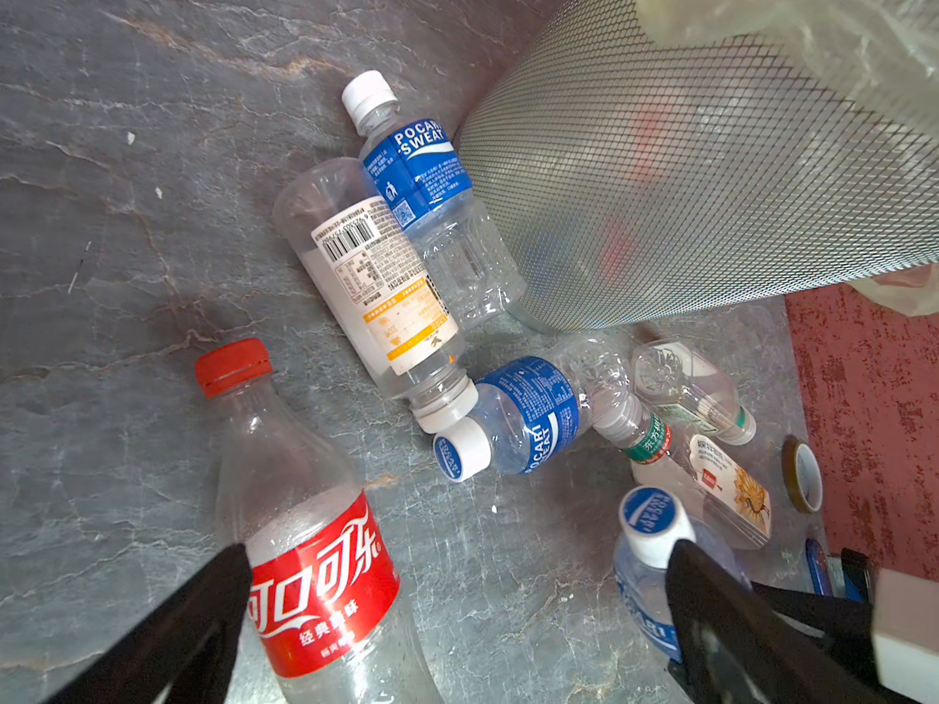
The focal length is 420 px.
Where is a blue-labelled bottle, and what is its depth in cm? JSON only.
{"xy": [410, 159], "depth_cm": 24.7}
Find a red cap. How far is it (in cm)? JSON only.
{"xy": [238, 362], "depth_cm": 18.3}
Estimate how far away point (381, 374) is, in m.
0.23
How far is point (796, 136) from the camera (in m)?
0.17
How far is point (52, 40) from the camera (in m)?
0.21
